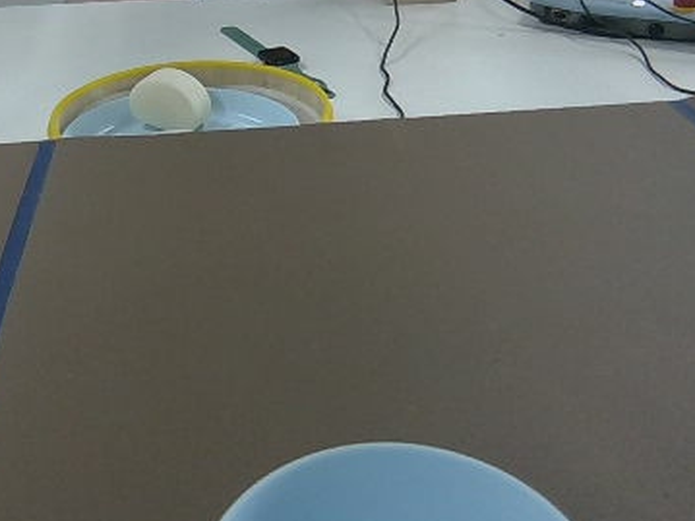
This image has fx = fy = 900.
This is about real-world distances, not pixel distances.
Query: dist pixel 603,299 to pixel 22,504? Use a full sentence.
Result: Measured in 3D, the distance from pixel 603,299 to pixel 22,504 is 0.248 m.
Query: If you measured from the camera, how much farther would pixel 82,353 be than pixel 22,504? Use a full sentence.
Result: From the viewpoint, pixel 82,353 is farther than pixel 22,504 by approximately 0.067 m.
Query: What is the distance between the camera and pixel 182,250? Use a full sentence.
Result: Pixel 182,250 lies at roughly 0.425 m from the camera.
Query: Camera-to-pixel 614,198 range? Use a full sentence.
Result: The camera is separated from pixel 614,198 by 0.474 m.
Query: Estimate how far from the lens pixel 527,250 is. Use a full sentence.
Result: Measured from the camera, pixel 527,250 is 0.430 m away.
Query: Estimate the distance between the camera and pixel 446,20. Use a full sentence.
Result: In this image, the depth of pixel 446,20 is roughly 1.066 m.
Query: distance from camera to pixel 603,299? Use a full sentence.
Result: From the look of it, pixel 603,299 is 0.398 m from the camera.
